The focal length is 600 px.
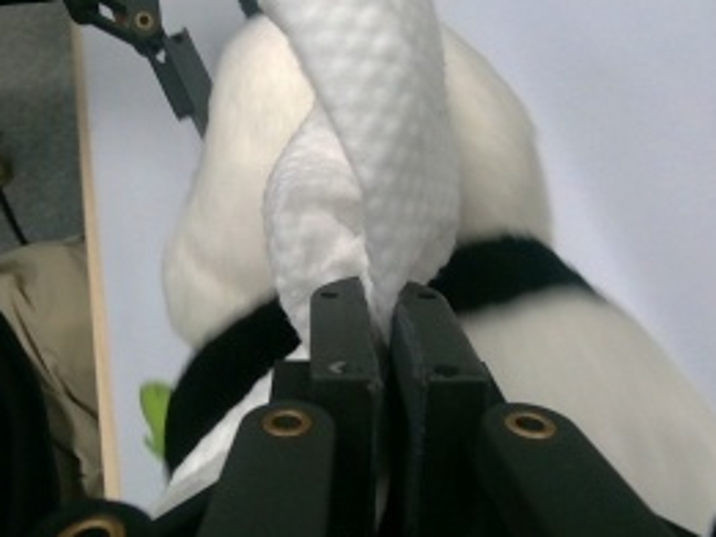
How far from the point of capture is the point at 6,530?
12.03 inches

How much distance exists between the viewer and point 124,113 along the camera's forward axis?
0.34 metres

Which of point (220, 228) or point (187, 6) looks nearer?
point (220, 228)

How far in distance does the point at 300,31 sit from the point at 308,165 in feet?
0.08

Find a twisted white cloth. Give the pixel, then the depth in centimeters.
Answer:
(368, 130), 9.3 centimeters

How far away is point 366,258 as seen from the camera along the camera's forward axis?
0.356 ft

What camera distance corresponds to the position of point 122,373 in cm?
26.1

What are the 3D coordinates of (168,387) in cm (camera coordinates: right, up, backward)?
(-8.4, -5.3, -25.8)

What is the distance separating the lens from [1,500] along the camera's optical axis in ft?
1.01

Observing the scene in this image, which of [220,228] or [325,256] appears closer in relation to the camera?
[325,256]

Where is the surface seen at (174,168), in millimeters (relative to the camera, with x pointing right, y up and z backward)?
(-100, 55, -319)

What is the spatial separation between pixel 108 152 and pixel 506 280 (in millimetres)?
272

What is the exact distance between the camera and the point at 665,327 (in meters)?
0.27

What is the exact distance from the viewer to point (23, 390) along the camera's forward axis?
0.34 meters

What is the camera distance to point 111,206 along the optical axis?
1.013 ft

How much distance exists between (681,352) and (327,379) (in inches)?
9.13

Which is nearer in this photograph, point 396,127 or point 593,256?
point 396,127

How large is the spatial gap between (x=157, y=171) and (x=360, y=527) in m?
0.28
